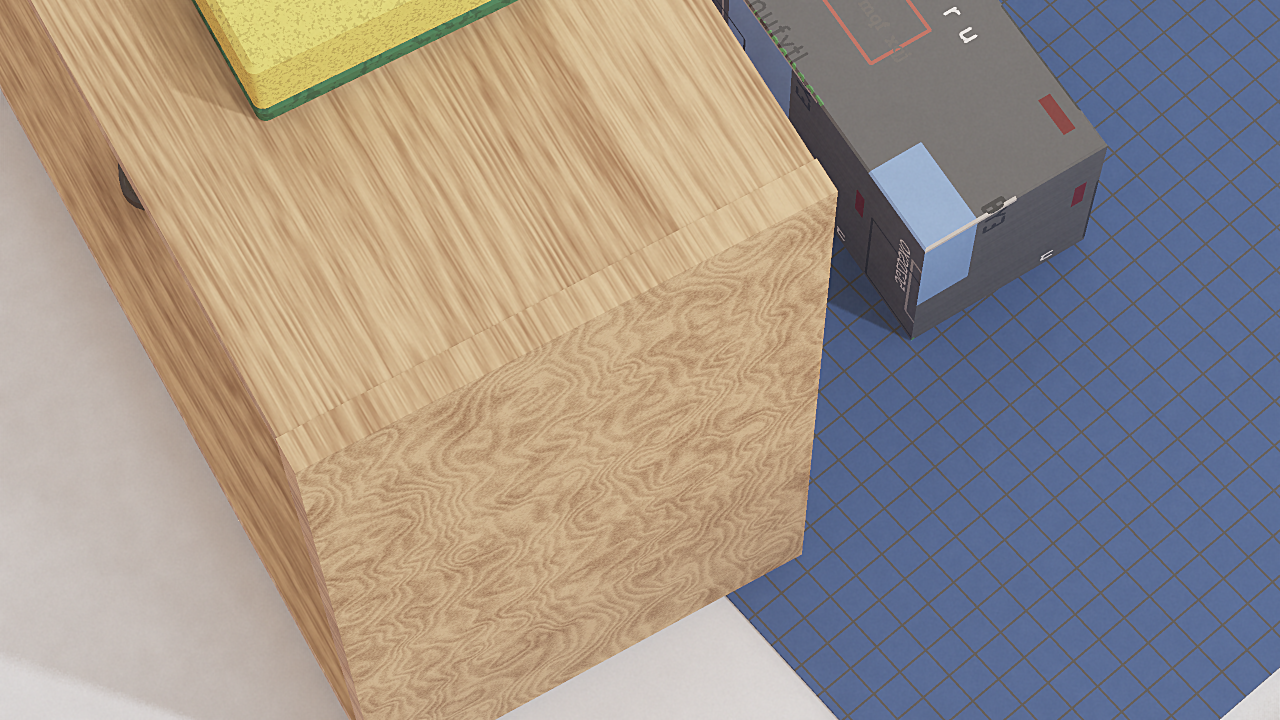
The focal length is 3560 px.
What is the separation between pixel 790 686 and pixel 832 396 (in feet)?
0.333

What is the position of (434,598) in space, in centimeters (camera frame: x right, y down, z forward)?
(-5.9, 6.8, 101.4)

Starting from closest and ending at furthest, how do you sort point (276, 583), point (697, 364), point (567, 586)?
point (697, 364) < point (567, 586) < point (276, 583)

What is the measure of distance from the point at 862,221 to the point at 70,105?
0.905ft

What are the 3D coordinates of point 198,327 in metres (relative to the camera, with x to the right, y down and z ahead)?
(-0.147, -0.011, 1.187)

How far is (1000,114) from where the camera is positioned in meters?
1.144

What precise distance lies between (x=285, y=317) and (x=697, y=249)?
105 millimetres

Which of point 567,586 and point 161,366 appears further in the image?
point 161,366

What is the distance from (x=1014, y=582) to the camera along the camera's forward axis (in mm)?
1162

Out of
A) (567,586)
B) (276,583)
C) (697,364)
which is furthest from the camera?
(276,583)

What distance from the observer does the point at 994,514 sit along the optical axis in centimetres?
117.1

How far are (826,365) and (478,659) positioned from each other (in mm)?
179

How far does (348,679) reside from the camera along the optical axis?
105.3 centimetres

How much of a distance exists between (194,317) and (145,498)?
0.206 ft

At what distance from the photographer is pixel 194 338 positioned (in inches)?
46.69

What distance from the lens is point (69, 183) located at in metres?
1.208

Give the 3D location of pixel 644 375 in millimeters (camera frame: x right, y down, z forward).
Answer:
(1, 4, 949)

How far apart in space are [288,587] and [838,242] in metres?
0.221

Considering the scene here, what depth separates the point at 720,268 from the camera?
2.990 ft

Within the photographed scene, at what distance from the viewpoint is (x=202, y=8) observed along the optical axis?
0.916 metres

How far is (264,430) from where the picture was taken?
3.848 ft
